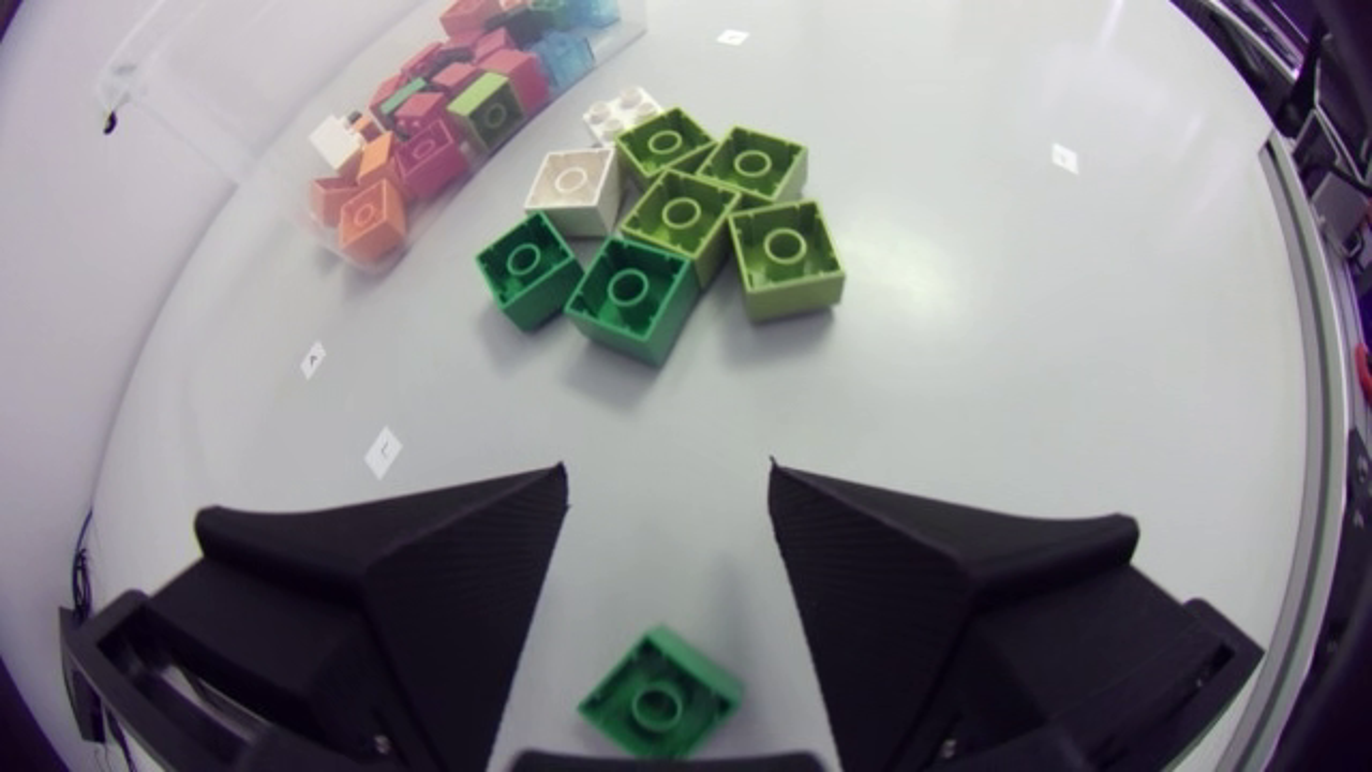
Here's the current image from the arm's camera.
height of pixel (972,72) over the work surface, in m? 0.000
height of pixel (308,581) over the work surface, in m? 0.114
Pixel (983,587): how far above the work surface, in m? 0.098
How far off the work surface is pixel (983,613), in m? 0.095
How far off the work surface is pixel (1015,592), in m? 0.096
